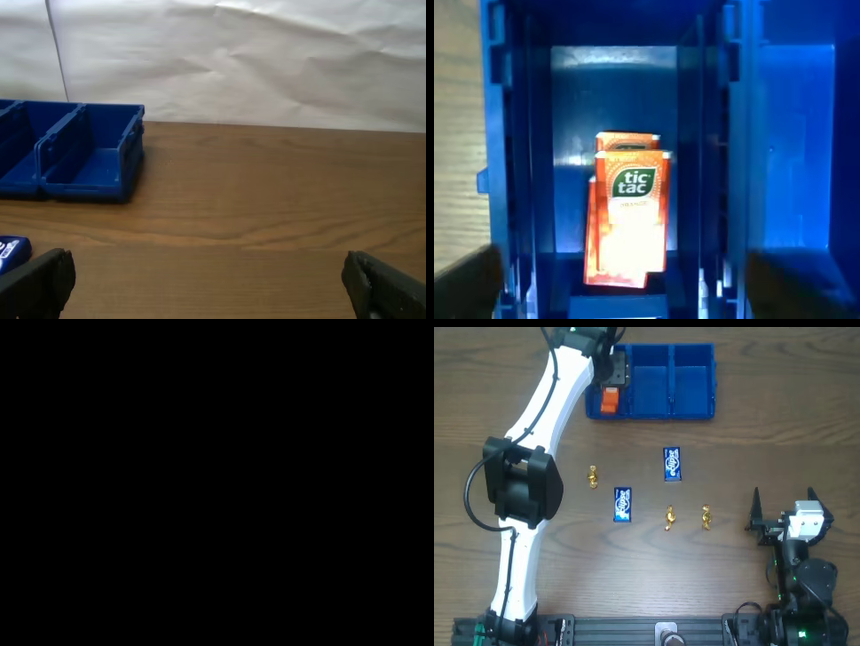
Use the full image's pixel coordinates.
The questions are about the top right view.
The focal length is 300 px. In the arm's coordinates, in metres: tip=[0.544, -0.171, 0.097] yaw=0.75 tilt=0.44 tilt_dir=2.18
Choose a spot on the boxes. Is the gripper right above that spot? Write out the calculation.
Boxes: at (623, 270)
Where the gripper would land: (612, 221)
Error right in the picture ≈ 0.007 m
Error up in the picture ≈ -0.028 m
Picture right, in the arm's axes = (cos(yaw), sin(yaw)) = (cos(0.75), sin(0.75)) = (0.732, 0.682)
Picture up, in the arm's axes = (-sin(yaw), cos(yaw)) = (-0.682, 0.732)
Move = error right × picture right + error up × picture up = 0.007 × (0.732, 0.682) + (-0.028) × (-0.682, 0.732) = (0.024, -0.016) m
Target = tip + move = (0.544, -0.171) + (0.024, -0.016) = (0.568, -0.187) m
Distance to move = √(0.024² + (-0.016)²) = 0.029 m
Lined up (within 0.02 m)? 0.029 ≥ 0.02, so no
